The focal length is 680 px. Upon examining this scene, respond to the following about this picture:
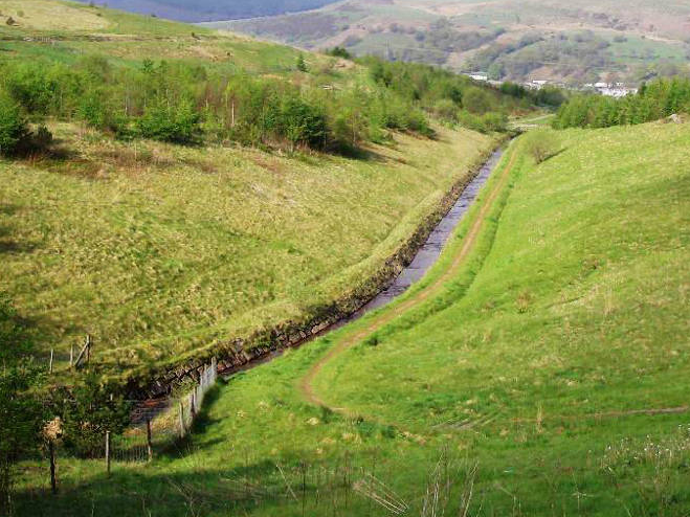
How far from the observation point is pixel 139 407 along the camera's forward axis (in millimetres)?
34171

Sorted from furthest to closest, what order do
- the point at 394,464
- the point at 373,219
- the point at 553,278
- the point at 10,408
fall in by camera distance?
the point at 373,219 > the point at 553,278 > the point at 394,464 > the point at 10,408

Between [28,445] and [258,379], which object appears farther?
[258,379]

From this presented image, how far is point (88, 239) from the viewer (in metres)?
49.9

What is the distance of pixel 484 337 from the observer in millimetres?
36480

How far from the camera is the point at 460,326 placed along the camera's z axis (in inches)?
1608

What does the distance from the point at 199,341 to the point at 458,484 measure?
25022mm

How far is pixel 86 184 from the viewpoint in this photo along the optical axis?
60.3m

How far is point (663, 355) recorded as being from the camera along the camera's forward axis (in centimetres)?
2923

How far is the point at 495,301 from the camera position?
4355cm

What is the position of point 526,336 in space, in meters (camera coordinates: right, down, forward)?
(9.60, 4.13, 35.28)

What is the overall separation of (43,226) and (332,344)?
23653 mm

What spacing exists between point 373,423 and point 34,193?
39616mm

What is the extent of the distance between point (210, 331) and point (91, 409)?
16.5m

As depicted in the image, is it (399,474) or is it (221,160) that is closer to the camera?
(399,474)

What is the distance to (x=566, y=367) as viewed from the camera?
29.9 m

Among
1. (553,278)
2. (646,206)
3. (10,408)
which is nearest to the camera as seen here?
(10,408)

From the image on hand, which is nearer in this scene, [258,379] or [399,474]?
[399,474]

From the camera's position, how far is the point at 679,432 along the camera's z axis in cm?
2029

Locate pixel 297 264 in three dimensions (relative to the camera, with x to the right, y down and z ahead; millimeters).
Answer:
(-3753, 446, 55447)

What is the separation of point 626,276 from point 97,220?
38572 mm

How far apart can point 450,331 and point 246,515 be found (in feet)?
83.7

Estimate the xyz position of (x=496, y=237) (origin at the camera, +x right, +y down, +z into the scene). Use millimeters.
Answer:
(14808, -2081, 64752)
